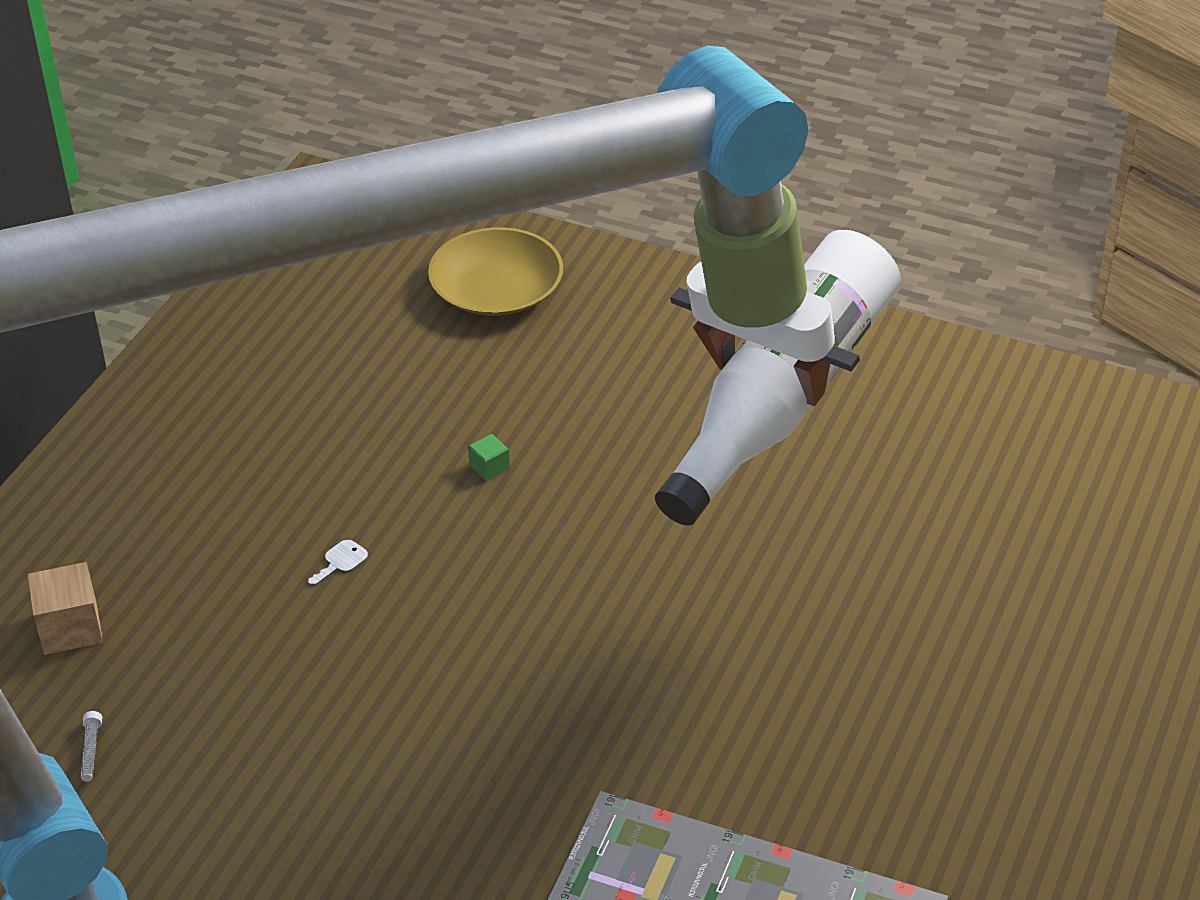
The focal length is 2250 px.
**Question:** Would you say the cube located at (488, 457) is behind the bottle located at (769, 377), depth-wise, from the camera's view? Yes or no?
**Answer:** Yes.

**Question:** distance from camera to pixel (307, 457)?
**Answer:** The depth is 1.7 m.

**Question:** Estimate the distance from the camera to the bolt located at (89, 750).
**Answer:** It's roughly 1.5 m from the lens.

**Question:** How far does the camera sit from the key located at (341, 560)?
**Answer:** The key located at (341, 560) sits about 1.6 m away.

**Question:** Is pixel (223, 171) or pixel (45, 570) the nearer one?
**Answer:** Pixel (45, 570) is in front.

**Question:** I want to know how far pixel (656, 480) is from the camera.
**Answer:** Looks like 1.7 m.

